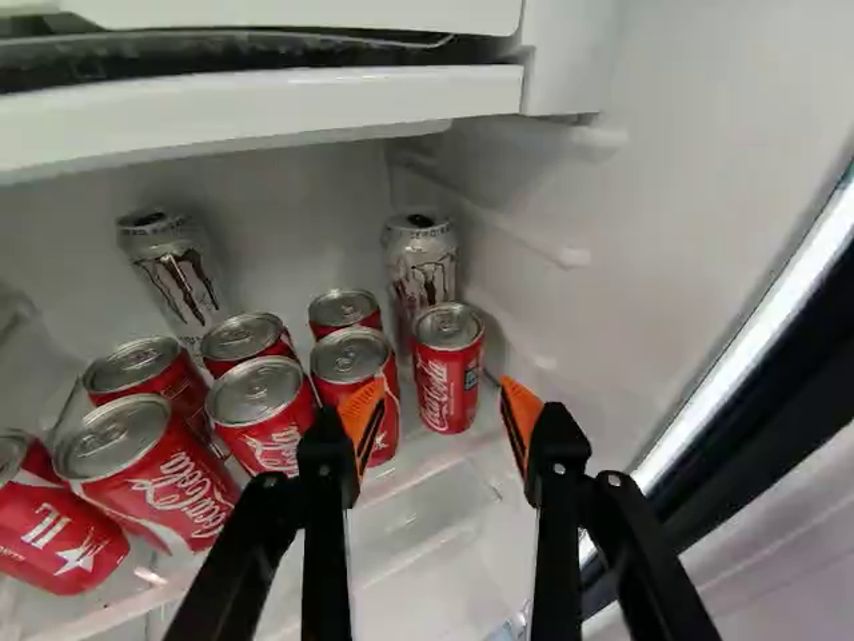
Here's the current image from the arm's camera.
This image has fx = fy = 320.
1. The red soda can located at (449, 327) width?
50 mm.
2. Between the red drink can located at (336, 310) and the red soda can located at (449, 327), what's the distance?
90 mm.
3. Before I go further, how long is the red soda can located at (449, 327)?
110 mm.
